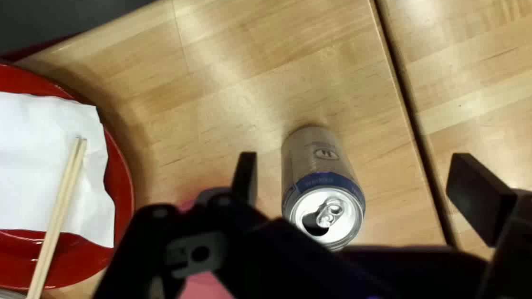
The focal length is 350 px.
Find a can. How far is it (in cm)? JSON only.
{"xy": [324, 199], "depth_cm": 25.8}
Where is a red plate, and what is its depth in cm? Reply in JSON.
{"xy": [12, 245], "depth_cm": 39.2}
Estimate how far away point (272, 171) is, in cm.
37.3
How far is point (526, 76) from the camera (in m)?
0.349
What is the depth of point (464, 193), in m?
0.146
